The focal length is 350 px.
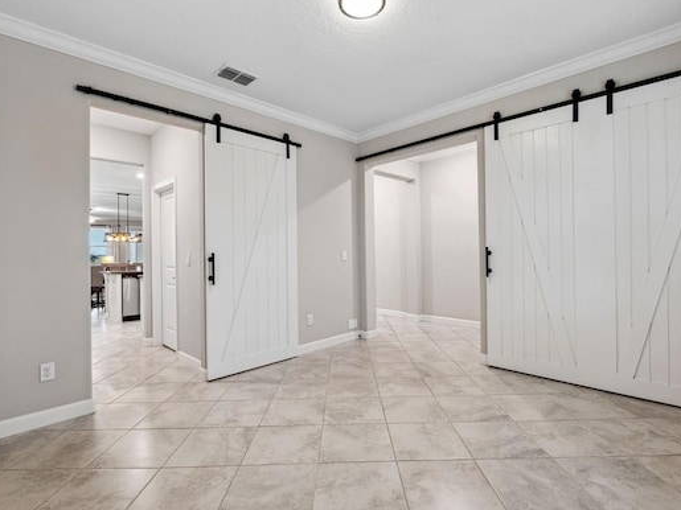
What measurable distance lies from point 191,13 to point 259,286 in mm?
2493

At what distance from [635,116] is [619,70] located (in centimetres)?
43

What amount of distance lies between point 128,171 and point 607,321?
774 centimetres

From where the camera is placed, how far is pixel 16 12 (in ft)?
7.86

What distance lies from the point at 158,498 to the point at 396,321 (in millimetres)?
4914

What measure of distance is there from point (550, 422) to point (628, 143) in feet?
7.42

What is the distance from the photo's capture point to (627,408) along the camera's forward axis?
2626mm

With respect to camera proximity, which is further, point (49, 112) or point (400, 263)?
point (400, 263)

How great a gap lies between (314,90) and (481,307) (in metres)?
2.89

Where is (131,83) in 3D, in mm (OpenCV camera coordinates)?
(-1776, -1459, 3028)

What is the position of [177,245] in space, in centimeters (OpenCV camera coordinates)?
(-198, -12, 435)

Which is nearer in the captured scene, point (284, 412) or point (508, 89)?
point (284, 412)

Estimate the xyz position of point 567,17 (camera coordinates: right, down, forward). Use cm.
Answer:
(163, -170, 249)

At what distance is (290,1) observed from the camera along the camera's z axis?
2.31m

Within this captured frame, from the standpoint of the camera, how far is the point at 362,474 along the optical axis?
1910 mm

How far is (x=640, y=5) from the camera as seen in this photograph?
2.36 metres

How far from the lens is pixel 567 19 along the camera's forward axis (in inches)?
98.5

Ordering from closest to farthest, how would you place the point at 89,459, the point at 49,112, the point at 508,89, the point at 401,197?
the point at 89,459 < the point at 49,112 < the point at 508,89 < the point at 401,197

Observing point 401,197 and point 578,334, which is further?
point 401,197

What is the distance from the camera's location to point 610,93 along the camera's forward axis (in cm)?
286

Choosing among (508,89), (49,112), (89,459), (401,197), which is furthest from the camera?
(401,197)

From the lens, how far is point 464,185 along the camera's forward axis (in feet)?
19.0

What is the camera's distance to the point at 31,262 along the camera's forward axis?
255cm
